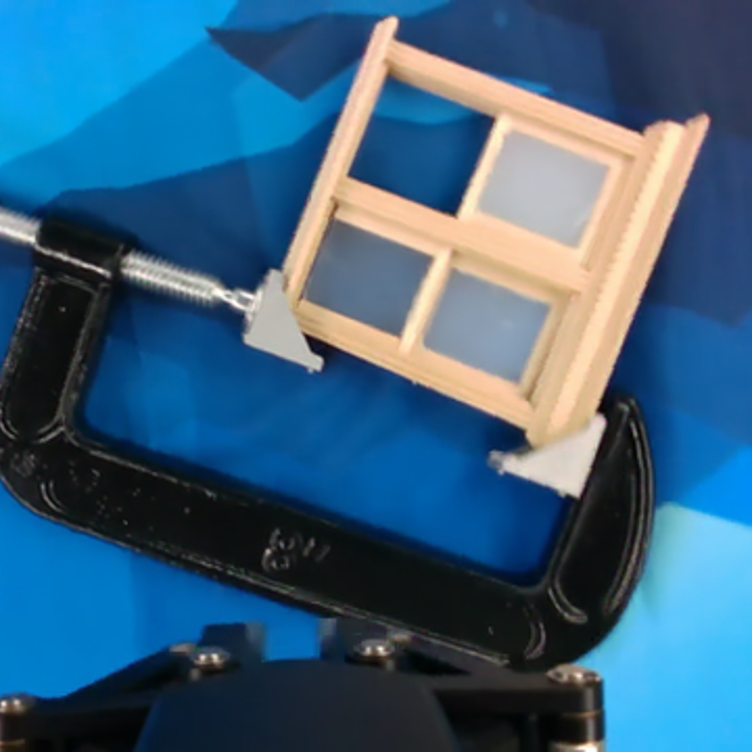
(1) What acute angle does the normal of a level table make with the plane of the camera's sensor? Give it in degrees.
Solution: ~86°.
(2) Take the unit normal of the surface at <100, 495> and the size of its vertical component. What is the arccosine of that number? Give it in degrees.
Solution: ~2°.
